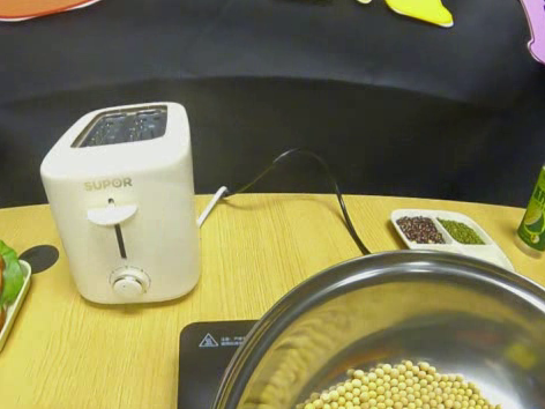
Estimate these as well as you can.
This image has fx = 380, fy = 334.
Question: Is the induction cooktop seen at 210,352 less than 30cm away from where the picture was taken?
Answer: Yes.

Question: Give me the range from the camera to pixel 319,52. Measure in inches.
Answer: 20.1in.

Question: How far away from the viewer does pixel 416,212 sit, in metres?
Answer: 0.510m.

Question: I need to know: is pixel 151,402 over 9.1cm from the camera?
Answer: Yes.

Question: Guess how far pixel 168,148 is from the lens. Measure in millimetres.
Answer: 259mm.

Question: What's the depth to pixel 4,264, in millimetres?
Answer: 280mm.

